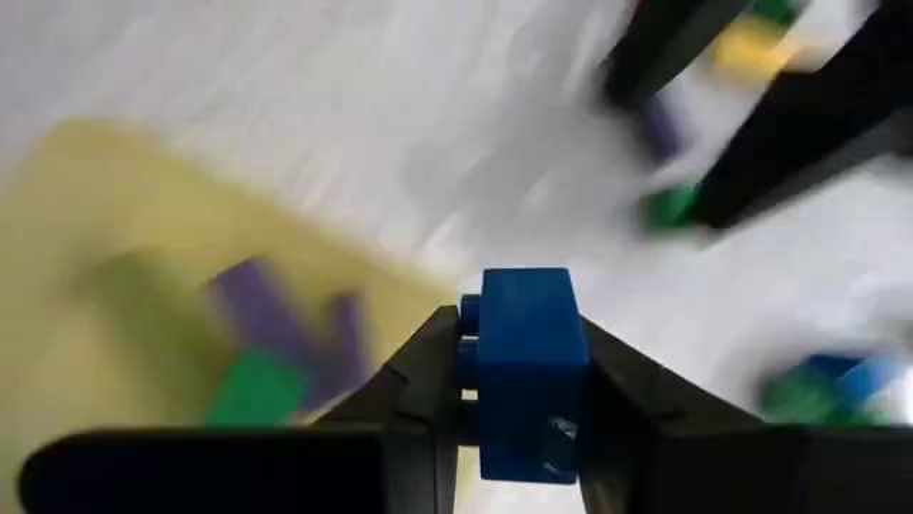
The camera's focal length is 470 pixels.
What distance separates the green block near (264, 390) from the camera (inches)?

Around 7.9 in.

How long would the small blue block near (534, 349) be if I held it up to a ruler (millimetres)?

Around 44 mm.

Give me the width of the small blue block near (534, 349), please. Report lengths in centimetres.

Around 1.8 cm.

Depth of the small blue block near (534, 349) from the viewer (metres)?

Around 0.081 m.

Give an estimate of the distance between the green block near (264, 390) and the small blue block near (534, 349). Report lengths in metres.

Around 0.159 m.

